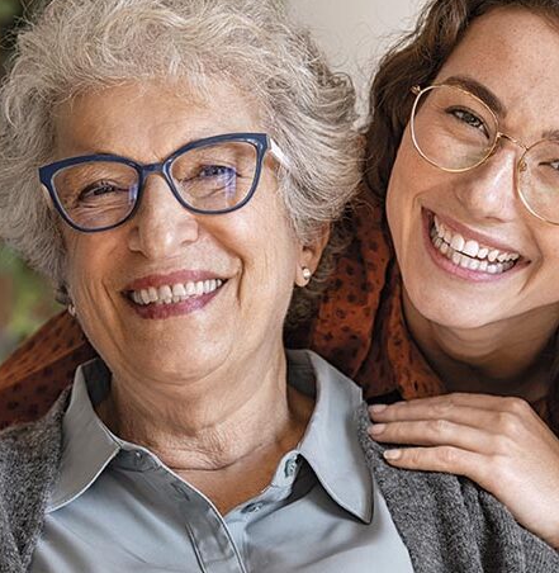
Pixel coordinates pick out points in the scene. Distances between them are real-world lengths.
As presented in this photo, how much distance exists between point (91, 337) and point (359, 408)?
317 millimetres

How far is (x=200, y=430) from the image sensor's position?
168cm

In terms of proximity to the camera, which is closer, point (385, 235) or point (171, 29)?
point (171, 29)

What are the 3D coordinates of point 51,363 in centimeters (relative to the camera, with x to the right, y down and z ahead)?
(-28, 9, 191)

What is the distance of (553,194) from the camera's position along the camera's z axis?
1.78m

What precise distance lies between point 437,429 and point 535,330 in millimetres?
317

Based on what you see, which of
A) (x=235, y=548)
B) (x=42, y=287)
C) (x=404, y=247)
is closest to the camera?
(x=235, y=548)

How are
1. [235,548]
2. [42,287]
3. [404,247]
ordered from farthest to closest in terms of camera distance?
[42,287] > [404,247] > [235,548]

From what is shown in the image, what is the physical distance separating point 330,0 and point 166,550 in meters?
2.19

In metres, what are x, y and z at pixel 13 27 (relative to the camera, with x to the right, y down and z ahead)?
(-0.61, -0.60, 3.61)

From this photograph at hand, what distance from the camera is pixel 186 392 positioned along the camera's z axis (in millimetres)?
1619

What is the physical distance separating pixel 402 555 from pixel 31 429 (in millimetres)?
447

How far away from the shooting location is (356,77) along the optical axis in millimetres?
3334

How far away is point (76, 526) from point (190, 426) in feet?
0.55

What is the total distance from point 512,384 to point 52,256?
63cm

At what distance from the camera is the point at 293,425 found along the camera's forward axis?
5.78 feet

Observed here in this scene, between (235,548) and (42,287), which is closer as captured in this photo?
(235,548)

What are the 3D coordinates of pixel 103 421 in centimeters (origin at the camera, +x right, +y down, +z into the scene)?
(-20, 15, 176)

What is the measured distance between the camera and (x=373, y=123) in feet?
6.66

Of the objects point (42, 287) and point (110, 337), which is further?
point (42, 287)

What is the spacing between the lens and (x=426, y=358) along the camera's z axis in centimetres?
198

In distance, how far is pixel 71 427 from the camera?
5.53 ft

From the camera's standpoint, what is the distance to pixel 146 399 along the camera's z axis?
166 centimetres
